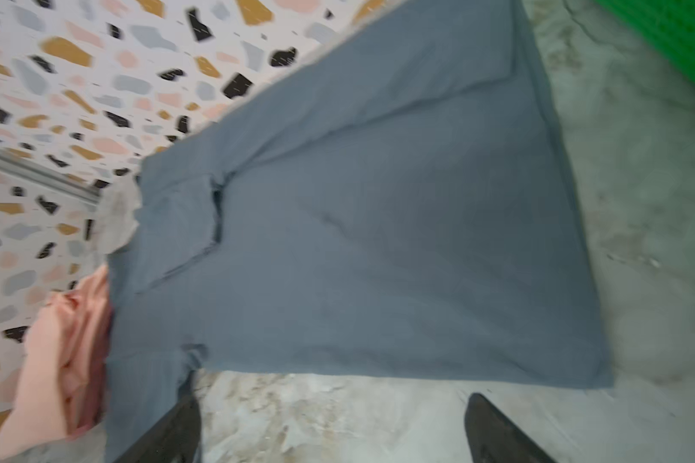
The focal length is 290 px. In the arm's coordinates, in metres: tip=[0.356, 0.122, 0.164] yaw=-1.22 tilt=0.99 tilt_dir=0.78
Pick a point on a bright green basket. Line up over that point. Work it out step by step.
Bright green basket: pixel (660, 11)
Where the gripper would land: (439, 389)
Error right in the picture ~ 0.166 m
Error up in the picture ~ 0.194 m
Picture right, in the arm's axes = (cos(yaw), sin(yaw)) = (cos(-1.22), sin(-1.22)) = (0.344, -0.939)
Picture up, in the arm's axes = (-sin(yaw), cos(yaw)) = (0.939, 0.344)
Move = error right * picture right + error up * picture up = 0.166 * (0.344, -0.939) + 0.194 * (0.939, 0.344) = (0.239, -0.089) m
Target = tip + move = (0.356, 0.122) + (0.239, -0.089) = (0.595, 0.033) m
Distance to move = sqrt(0.239**2 + (-0.089)**2) = 0.255 m
Lined up to begin with (within 0.02 m)? 0.255 >= 0.02, so no
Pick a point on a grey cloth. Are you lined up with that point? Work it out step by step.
Grey cloth: pixel (357, 234)
Where the gripper would land: (439, 389)
Error right in the picture ~ -0.058 m
Error up in the picture ~ 0.128 m
Picture right, in the arm's axes = (cos(yaw), sin(yaw)) = (cos(-1.22), sin(-1.22)) = (0.344, -0.939)
Picture up, in the arm's axes = (-sin(yaw), cos(yaw)) = (0.939, 0.344)
Move = error right * picture right + error up * picture up = -0.058 * (0.344, -0.939) + 0.128 * (0.939, 0.344) = (0.100, 0.098) m
Target = tip + move = (0.356, 0.122) + (0.100, 0.098) = (0.456, 0.220) m
Distance to move = sqrt(0.100**2 + 0.098**2) = 0.140 m
Lined up (within 0.02 m)? 0.140 >= 0.02, so no
